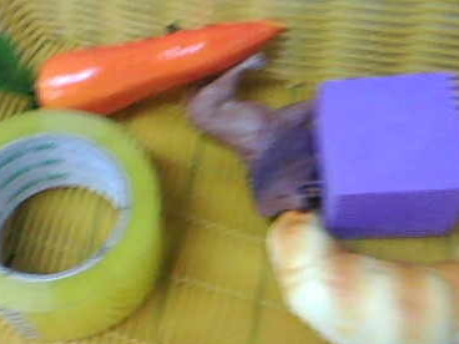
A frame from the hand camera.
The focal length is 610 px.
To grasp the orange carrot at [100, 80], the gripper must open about 29 millimetres.
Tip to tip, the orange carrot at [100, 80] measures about 127 millimetres.
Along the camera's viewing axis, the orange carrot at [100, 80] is 344 millimetres out.
